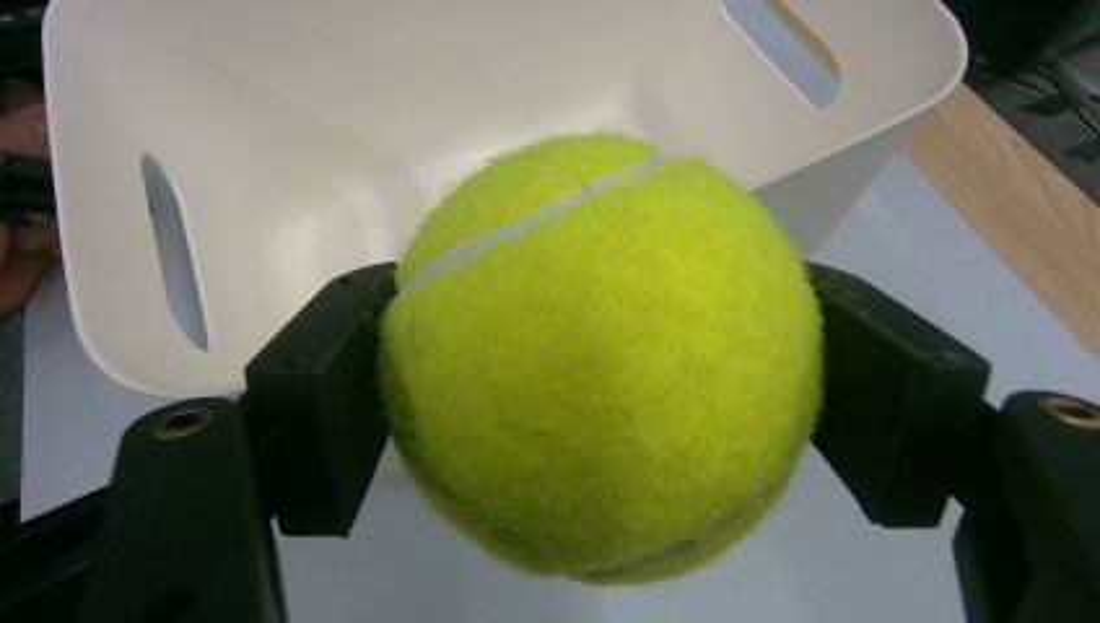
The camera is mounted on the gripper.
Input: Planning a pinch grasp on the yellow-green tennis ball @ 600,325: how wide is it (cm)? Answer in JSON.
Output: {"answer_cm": 6.4}
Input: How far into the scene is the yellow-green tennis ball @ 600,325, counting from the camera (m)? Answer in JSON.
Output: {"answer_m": 0.070}
